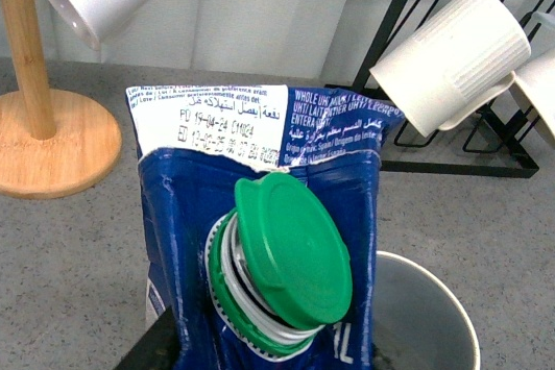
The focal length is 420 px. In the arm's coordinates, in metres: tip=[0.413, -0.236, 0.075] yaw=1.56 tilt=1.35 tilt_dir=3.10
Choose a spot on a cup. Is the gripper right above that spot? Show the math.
Cup: at (456, 64)
Spot straight below the gripper: (262, 315)
Offset right in the image ≈ 0.179 m
Offset up in the image ≈ 0.275 m
Image right, in the arm's axes = (cos(yaw), sin(yaw)) = (cos(1.56), sin(1.56)) = (0.011, 1.000)
Image up, in the arm's axes = (-sin(yaw), cos(yaw)) = (-1.000, 0.011)
Move = offset right × image right + offset up × image up = 0.179 × (0.011, 1.000) + 0.275 × (-1.000, 0.011) = (-0.273, 0.182) m
Target = tip + move = (0.413, -0.236) + (-0.273, 0.182) = (0.140, -0.054) m
Length of the move = √((-0.273)² + 0.182²) = 0.328 m
Lined up (within 0.02 m)? 0.328 ≥ 0.02, so no
